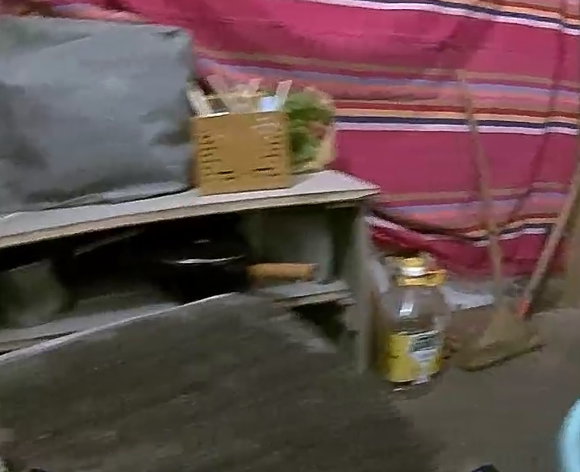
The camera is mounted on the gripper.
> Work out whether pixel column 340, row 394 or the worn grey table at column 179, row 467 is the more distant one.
As for pixel column 340, row 394 and the worn grey table at column 179, row 467, the farther away is pixel column 340, row 394.
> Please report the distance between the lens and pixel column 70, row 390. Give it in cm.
The camera is separated from pixel column 70, row 390 by 36.2 cm.
